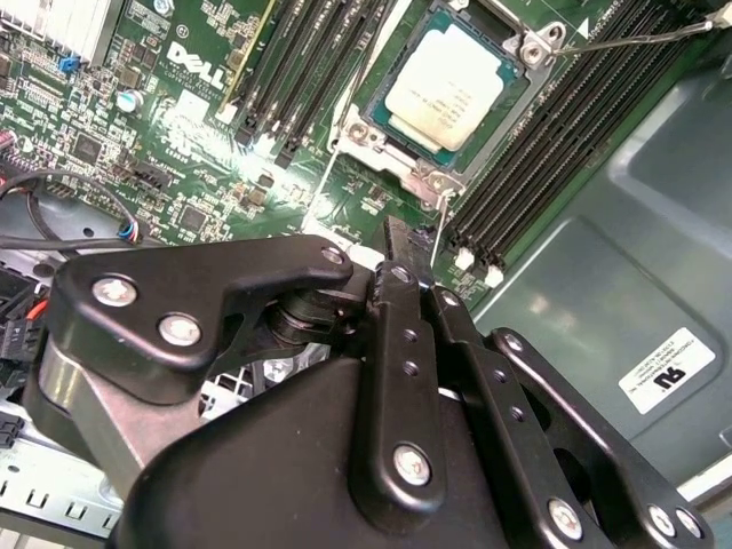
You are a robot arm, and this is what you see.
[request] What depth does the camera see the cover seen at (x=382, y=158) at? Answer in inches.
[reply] It's roughly 8.5 inches from the lens.
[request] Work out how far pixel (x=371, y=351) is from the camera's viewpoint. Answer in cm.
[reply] It's roughly 9.0 centimeters from the lens.
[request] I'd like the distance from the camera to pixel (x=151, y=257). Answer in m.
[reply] The depth is 0.082 meters.
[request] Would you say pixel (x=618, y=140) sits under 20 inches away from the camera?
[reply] Yep
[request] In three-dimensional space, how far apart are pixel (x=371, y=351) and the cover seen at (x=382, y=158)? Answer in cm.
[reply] That's roughly 14.3 centimeters.
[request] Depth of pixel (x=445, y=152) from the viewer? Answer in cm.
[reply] Maybe 21.8 centimeters.
